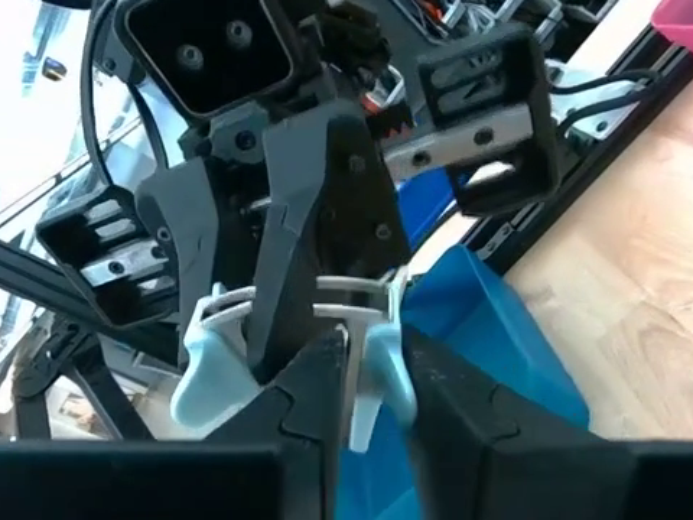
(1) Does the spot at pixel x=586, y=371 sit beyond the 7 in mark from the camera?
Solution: Yes.
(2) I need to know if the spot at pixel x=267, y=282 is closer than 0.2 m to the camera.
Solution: Yes.
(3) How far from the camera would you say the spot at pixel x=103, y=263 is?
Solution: 187 mm.
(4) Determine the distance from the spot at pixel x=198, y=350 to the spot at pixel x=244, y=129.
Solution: 84 mm.
